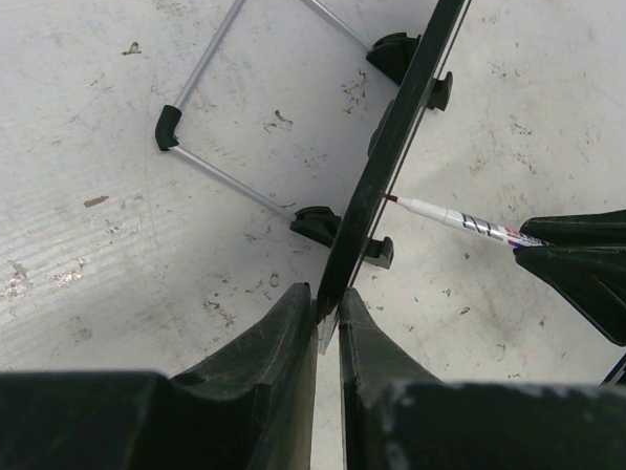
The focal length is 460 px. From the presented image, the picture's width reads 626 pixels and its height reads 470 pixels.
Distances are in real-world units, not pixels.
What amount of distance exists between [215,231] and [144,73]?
99 millimetres

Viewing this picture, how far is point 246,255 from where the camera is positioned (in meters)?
0.285

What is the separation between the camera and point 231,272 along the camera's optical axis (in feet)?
0.917

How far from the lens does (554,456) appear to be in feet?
0.096

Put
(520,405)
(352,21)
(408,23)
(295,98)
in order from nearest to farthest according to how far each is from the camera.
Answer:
(520,405) < (295,98) < (352,21) < (408,23)

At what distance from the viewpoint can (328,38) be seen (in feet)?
1.077

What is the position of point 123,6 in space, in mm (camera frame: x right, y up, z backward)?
(-109, 131, -268)

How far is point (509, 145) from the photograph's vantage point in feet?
1.332

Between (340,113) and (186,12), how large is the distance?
0.384 ft

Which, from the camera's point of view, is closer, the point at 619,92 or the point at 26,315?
the point at 26,315

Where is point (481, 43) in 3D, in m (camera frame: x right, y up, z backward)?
(0.153, 0.174, -0.404)

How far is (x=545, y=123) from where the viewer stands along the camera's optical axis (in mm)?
433

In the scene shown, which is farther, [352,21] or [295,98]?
[352,21]

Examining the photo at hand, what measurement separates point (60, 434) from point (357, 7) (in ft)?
1.193

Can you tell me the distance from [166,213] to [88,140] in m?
0.055

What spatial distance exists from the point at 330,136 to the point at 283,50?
6.5cm

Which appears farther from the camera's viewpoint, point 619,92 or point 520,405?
point 619,92

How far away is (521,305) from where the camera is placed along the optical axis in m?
0.392

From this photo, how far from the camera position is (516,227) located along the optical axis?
39.8cm

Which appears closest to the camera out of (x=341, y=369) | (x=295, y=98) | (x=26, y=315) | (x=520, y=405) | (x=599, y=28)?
(x=520, y=405)

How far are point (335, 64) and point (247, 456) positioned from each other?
312mm

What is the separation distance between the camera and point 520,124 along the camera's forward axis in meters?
0.416

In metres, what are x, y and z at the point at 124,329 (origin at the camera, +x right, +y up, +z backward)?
(-0.101, -0.051, -0.250)
